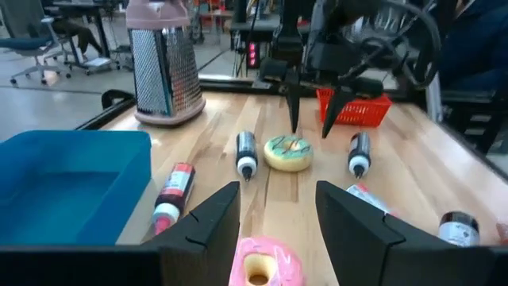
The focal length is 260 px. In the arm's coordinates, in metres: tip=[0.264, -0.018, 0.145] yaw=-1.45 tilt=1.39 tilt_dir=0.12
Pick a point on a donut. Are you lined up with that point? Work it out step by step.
Donut: pixel (290, 152)
Going straight down, the gripper lands: below the picture
Error right in the picture ~ 0.041 m
Error up in the picture ~ 0.258 m
Picture right, in the arm's axes = (cos(yaw), sin(yaw)) = (cos(-1.45), sin(-1.45)) = (0.121, -0.993)
Picture up, in the arm's axes = (-sin(yaw), cos(yaw)) = (0.993, 0.121)
Move = error right * picture right + error up * picture up = 0.041 * (0.121, -0.993) + 0.258 * (0.993, 0.121) = (0.261, -0.009) m
New position = tip + move = (0.264, -0.018) + (0.261, -0.009) = (0.525, -0.027) m
Distance to move = sqrt(0.261**2 + (-0.009)**2) = 0.261 m
Lined up (within 0.02 m)? 0.261 >= 0.02, so no
